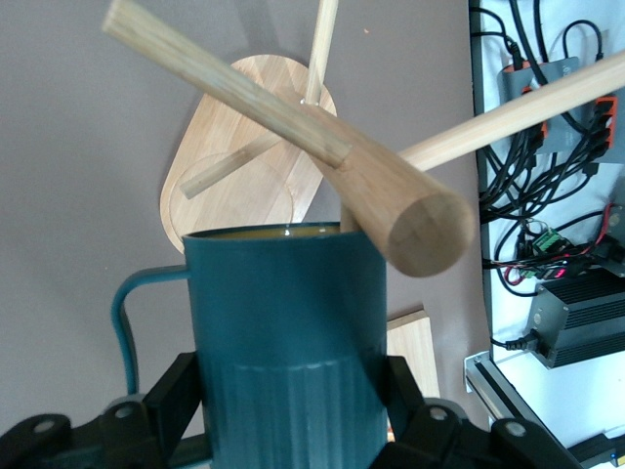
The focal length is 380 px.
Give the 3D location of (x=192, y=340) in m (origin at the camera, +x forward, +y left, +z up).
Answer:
(0.451, 0.147, -0.122)

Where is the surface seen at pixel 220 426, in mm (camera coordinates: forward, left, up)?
(132, 34, -66)

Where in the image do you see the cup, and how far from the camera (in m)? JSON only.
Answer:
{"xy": [286, 342], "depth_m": 0.118}

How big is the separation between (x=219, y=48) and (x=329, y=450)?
317mm

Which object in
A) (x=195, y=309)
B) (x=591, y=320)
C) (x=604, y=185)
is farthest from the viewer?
(x=591, y=320)

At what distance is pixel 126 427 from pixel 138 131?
296 millimetres

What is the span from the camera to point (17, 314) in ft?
1.27

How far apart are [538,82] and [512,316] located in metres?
0.34

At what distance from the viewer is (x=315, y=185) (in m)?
0.39

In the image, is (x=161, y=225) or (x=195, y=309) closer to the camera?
(x=195, y=309)

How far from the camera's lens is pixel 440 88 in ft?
1.24

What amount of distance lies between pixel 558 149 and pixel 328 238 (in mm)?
390

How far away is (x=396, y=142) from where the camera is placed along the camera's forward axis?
0.39 m

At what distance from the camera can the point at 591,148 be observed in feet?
1.29

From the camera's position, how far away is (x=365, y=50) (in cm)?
34.8

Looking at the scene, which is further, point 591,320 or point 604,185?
point 591,320

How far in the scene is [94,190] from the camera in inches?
13.77

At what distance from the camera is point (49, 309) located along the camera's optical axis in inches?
15.44
